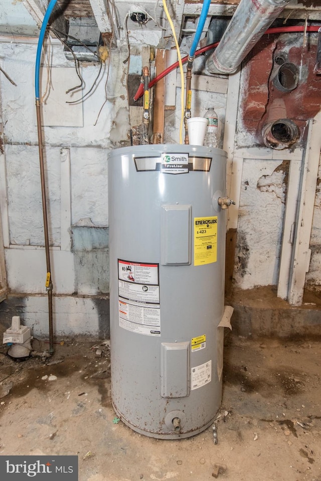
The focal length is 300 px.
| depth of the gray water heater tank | 1.17 m |
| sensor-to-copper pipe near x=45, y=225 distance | 1.72 m |
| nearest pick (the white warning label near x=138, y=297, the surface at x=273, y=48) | the white warning label near x=138, y=297 |
